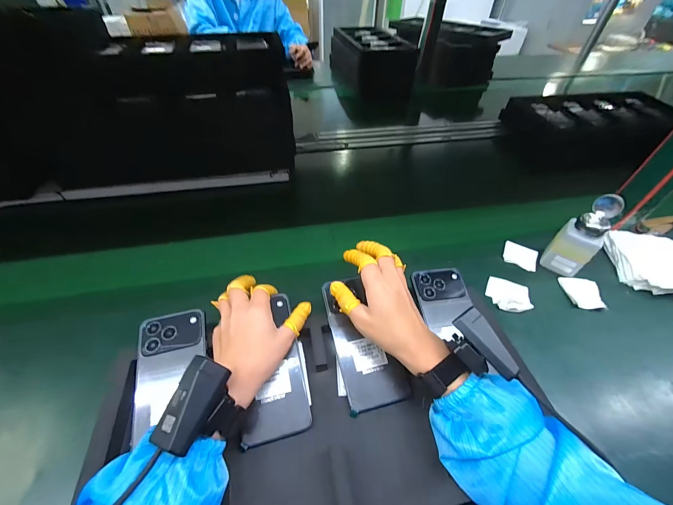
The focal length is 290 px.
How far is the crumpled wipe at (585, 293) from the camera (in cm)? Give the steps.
Endpoints: (557, 278), (606, 308)
Real span ~ 9.3 cm
Span in pixels = sqrt((606 - 557)**2 + (308 - 278)**2) = 57 px
Depth = focal length * real span / span in pixels = 290 * 9.3 / 57 = 47.3 cm
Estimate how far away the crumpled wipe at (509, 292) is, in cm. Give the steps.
Endpoints: (485, 290), (533, 306)
Real span ~ 8.1 cm
Span in pixels = sqrt((533 - 485)**2 + (306 - 290)**2) = 51 px
Depth = focal length * real span / span in pixels = 290 * 8.1 / 51 = 46.1 cm
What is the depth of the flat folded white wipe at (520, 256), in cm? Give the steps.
Endpoints: (503, 250), (536, 263)
Real span ~ 6.4 cm
Span in pixels = sqrt((536 - 503)**2 + (263 - 250)**2) = 35 px
Depth = focal length * real span / span in pixels = 290 * 6.4 / 35 = 53.0 cm
